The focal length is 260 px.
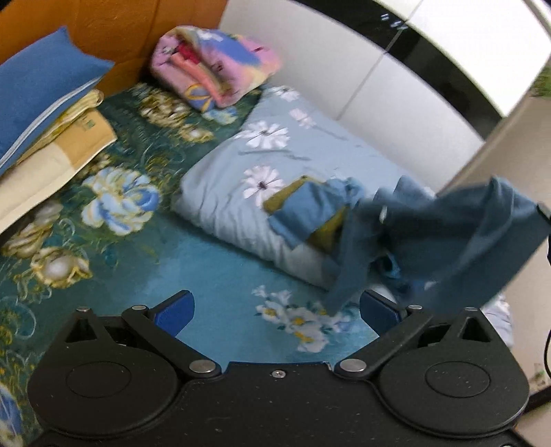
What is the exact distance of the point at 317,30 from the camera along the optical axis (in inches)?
49.93

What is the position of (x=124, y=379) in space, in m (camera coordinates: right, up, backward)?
(-0.039, -0.037, -0.047)

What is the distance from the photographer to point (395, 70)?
52.41 inches

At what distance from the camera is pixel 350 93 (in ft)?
4.958

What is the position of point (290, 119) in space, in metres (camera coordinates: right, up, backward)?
(0.044, 0.487, -1.062)

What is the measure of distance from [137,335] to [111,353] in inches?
0.66

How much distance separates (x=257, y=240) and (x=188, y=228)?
0.510 feet

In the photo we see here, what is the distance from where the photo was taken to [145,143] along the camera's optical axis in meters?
0.629

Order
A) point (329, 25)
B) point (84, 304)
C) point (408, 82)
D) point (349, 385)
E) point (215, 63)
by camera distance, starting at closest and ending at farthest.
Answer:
point (349, 385), point (84, 304), point (215, 63), point (329, 25), point (408, 82)

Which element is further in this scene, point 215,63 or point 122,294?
point 215,63

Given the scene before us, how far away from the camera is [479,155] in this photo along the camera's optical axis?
105.51 inches

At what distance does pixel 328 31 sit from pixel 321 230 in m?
1.470

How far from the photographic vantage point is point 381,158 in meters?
1.343

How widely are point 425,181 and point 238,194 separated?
5.808 ft

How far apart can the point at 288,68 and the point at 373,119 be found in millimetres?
678

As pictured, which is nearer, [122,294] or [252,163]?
[122,294]

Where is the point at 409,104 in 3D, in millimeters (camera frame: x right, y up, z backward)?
(892, 869, -1453)

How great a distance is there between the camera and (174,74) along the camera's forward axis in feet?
2.542

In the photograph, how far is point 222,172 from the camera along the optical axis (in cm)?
59.3

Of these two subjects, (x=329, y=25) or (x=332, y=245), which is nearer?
(x=332, y=245)

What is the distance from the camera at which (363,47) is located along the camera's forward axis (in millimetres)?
1280

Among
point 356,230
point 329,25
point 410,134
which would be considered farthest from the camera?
point 410,134

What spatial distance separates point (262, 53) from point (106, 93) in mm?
834
